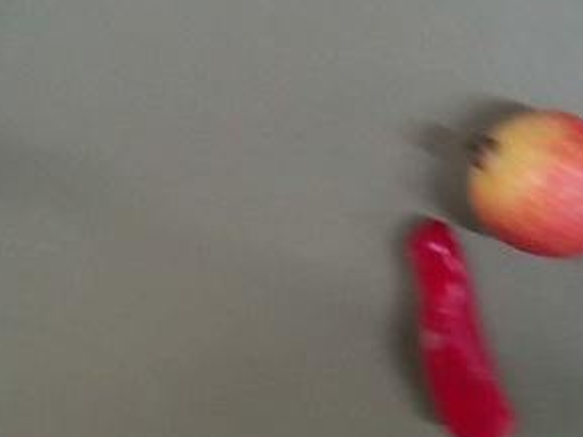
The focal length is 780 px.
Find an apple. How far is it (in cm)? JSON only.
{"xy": [549, 183], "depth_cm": 37.1}
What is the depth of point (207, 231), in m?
0.44
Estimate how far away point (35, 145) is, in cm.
42.4
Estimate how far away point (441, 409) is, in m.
0.44
